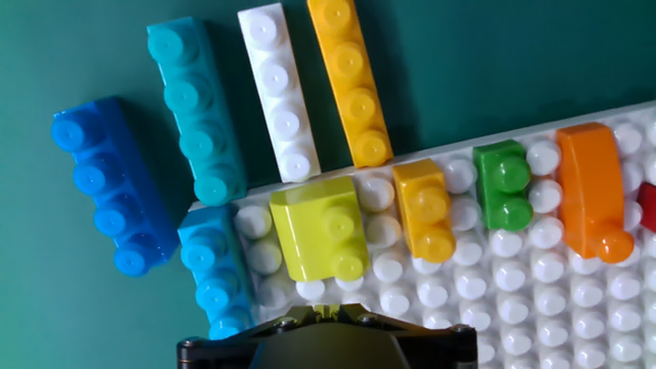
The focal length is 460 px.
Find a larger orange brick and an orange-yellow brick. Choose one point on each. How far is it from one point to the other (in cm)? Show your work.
Larger orange brick: pixel (590, 211), depth ≈ 34.6 cm
Orange-yellow brick: pixel (424, 203), depth ≈ 31.3 cm
Difference in the image plane ≈ 13.0 cm
Depth difference = 34.6 − 31.3 = 3.3 cm
Distance = √(difference in the image plane² + depth difference²) = √(13.0² + 3.3²) = 13.4 cm
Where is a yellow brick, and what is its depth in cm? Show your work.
Position in the image: (344, 66)
Opposite edges: (332, 86), (372, 75)
Span in the image = √((372 − 332)² + (86 − 75)²) = 41 px
True span ≈ 3.1 cm
Depth = focal length × true span / span in the image = 460 × 3.1 / 41 = 34.8 cm
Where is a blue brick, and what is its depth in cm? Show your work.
Position in the image: (92, 134)
Opposite edges: (79, 106), (152, 267)
Span in the image = √((152 − 79)² + (267 − 106)²) = 177 px
True span ≈ 12.0 cm
Depth = focal length × true span / span in the image = 460 × 12.0 / 177 = 31.2 cm
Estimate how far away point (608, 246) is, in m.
0.343
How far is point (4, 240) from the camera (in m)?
0.380
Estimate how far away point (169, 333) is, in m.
0.413
